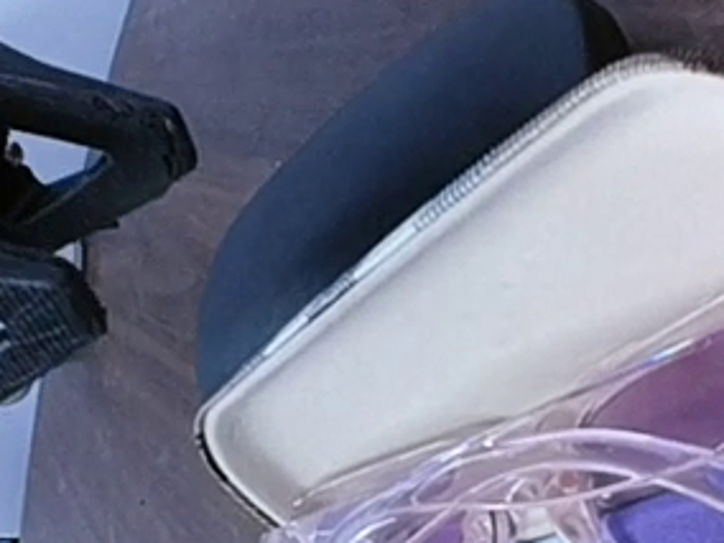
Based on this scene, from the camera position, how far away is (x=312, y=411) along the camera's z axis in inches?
6.68

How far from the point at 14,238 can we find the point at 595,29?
12.8 centimetres

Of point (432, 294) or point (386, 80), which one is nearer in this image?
point (432, 294)

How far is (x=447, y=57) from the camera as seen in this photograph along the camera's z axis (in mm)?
176

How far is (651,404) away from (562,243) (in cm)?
2.8

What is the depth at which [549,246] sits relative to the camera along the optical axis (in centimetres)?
12.3

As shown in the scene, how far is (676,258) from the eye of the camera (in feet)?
0.376

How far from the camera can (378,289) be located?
142 mm

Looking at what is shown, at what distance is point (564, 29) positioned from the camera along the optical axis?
6.00 inches

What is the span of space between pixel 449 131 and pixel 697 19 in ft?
0.181

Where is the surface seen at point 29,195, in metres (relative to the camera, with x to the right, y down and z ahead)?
(-0.075, -0.018, 0.186)

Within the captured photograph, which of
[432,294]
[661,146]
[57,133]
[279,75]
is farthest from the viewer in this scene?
[279,75]

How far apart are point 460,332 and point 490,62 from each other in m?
0.057

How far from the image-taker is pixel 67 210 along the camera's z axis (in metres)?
0.175

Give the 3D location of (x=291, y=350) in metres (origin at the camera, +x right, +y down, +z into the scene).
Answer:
(-0.013, 0.015, 0.161)

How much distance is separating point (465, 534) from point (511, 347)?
3.4cm

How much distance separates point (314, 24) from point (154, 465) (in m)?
0.193

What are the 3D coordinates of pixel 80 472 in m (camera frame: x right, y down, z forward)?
(-0.158, 0.108, 0.456)

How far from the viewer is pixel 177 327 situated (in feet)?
1.183

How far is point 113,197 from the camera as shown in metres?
0.168

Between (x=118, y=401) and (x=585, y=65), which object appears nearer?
(x=585, y=65)

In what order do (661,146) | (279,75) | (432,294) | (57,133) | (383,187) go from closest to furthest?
(661,146) → (432,294) → (57,133) → (383,187) → (279,75)
